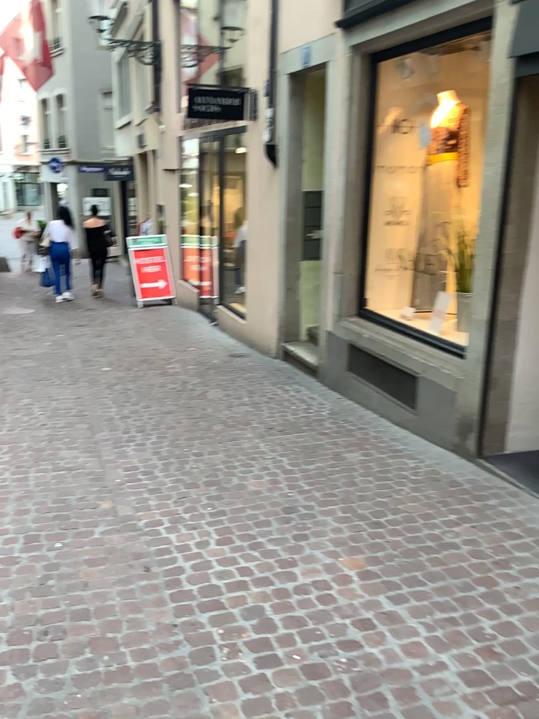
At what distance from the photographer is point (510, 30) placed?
3.69 meters

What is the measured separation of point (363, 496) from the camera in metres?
3.85

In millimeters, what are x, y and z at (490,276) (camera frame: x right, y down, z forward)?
(1252, -469, 4042)

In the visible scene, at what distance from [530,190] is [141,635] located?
3049 millimetres

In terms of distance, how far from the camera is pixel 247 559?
10.4ft

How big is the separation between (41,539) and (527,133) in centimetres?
329

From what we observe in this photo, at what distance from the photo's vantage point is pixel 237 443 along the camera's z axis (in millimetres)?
4761

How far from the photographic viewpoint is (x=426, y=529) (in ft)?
11.2

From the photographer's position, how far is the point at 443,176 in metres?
4.76

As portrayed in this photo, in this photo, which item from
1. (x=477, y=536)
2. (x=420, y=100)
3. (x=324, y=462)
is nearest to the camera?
(x=477, y=536)

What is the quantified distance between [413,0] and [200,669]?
4.02 metres

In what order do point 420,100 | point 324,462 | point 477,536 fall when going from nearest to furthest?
point 477,536, point 324,462, point 420,100

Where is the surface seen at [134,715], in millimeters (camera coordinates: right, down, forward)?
(-421, 1110, 2164)

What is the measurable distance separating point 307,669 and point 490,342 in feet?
7.80

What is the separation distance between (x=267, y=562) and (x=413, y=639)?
80cm

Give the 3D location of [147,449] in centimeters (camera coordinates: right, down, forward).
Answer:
(-80, 60, 464)

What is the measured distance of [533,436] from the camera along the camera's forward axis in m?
4.34

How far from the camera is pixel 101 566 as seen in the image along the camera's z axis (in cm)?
310

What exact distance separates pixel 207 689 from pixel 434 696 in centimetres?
73

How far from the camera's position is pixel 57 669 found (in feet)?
7.81

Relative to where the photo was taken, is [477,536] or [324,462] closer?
[477,536]
